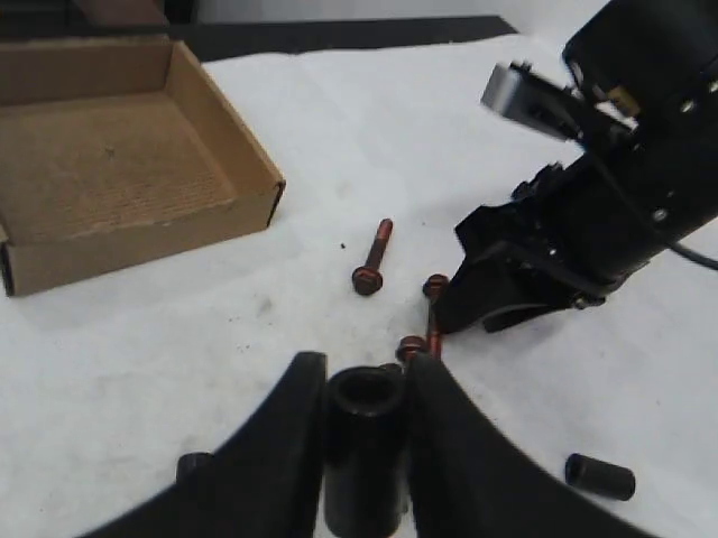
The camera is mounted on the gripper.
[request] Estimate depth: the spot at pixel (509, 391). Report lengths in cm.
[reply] 33.5 cm.
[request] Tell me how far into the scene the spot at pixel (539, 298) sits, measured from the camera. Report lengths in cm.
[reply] 30.4 cm.
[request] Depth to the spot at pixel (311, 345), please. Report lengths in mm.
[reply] 312 mm.
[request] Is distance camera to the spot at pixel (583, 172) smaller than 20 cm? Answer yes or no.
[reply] No.
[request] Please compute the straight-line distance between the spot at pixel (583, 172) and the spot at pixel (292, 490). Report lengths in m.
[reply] 0.247 m.
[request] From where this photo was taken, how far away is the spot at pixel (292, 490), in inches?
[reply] 2.7 in.
